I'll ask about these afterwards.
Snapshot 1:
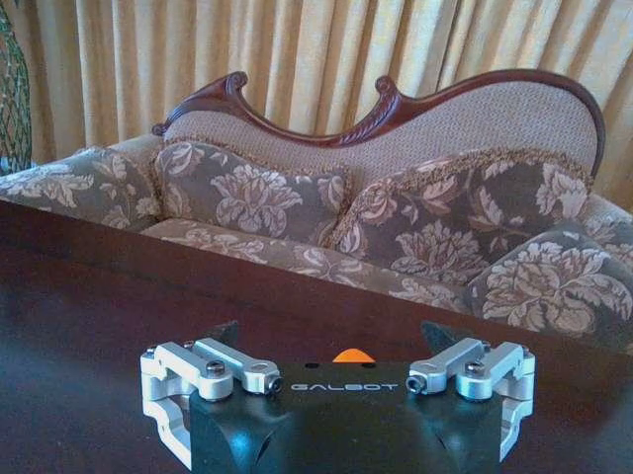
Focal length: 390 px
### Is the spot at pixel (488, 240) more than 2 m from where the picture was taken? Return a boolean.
False

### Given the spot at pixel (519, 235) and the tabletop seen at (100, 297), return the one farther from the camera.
spot at pixel (519, 235)

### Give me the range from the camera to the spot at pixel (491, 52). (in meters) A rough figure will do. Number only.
1.8

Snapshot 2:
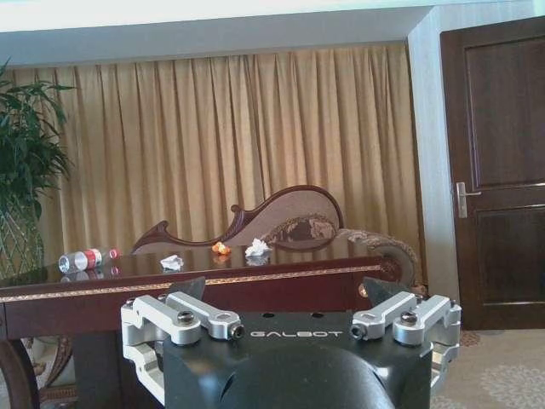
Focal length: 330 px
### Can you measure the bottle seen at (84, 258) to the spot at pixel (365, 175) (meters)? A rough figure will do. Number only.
2.6

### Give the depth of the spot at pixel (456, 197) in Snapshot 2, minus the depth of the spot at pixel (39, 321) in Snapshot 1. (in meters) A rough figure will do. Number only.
1.9

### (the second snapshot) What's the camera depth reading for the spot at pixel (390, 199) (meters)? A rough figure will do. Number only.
3.2

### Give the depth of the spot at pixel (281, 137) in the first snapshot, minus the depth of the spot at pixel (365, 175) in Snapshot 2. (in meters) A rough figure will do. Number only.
-1.7

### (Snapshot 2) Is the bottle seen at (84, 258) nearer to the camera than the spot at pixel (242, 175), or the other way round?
bottle seen at (84, 258)

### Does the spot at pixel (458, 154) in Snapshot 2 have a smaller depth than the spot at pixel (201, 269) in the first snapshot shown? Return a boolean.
False

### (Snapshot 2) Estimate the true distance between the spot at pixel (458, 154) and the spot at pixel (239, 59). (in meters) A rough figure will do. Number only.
2.0

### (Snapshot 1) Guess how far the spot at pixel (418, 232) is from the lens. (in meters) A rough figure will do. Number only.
1.3

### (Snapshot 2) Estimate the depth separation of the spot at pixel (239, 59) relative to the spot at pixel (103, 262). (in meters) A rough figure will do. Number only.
1.9

